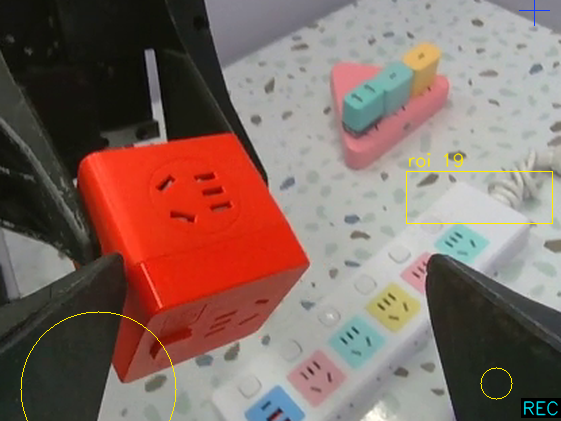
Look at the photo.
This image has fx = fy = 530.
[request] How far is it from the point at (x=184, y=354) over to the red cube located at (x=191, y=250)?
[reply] 5 centimeters
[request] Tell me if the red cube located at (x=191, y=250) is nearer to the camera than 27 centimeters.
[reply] Yes
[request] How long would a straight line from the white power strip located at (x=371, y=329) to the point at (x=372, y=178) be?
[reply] 19 centimeters
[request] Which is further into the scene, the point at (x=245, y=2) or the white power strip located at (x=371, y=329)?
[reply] The point at (x=245, y=2)
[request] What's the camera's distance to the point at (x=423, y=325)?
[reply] 42 centimeters
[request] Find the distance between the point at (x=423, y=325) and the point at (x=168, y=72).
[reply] 29 centimeters
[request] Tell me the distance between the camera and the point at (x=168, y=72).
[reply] 23 centimeters
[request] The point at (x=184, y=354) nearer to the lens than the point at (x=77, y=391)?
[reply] No
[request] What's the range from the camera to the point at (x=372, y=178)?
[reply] 56 centimeters
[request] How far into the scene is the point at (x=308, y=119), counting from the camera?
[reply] 65 centimeters
